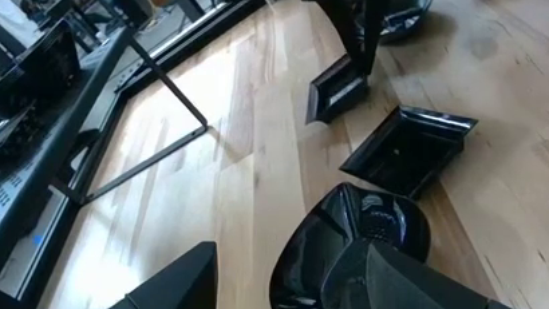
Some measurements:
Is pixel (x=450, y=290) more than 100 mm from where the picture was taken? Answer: nope
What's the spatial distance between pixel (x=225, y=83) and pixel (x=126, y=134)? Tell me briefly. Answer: ~207 mm
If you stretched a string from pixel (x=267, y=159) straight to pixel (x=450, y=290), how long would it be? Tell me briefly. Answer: About 309 mm, straight-line.
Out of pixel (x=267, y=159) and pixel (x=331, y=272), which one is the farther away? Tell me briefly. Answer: The more distant is pixel (x=267, y=159).
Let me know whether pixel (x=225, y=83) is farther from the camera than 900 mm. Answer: nope
